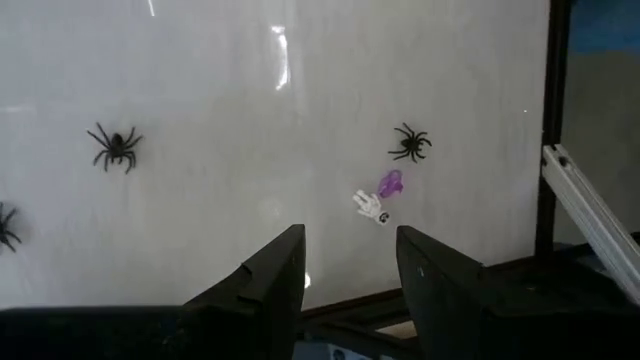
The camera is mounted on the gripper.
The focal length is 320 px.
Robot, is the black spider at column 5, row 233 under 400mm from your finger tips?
Yes
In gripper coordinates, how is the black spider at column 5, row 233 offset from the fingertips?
Left: 213mm, down: 45mm and forward: 84mm
